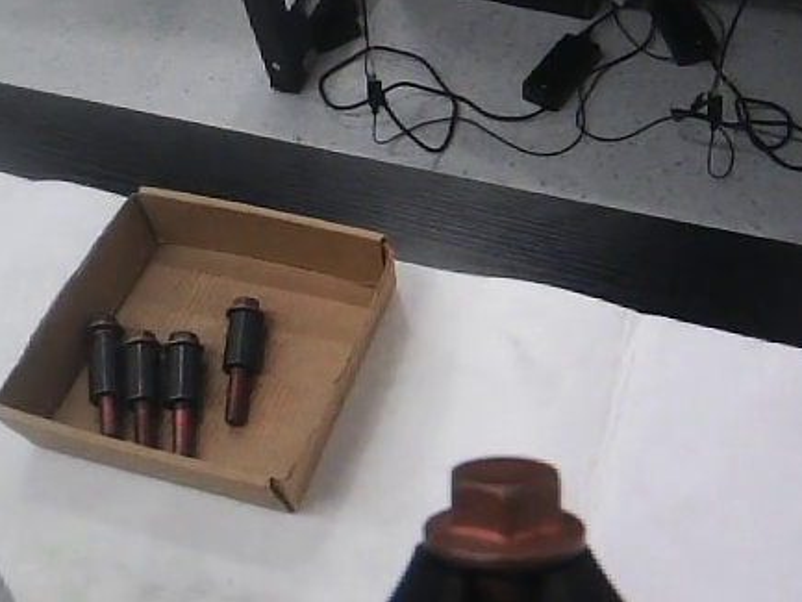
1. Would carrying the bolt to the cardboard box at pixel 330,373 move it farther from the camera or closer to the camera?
farther
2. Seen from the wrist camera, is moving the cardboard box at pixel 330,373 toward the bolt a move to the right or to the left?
right
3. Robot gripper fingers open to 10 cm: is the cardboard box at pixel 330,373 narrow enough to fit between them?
no
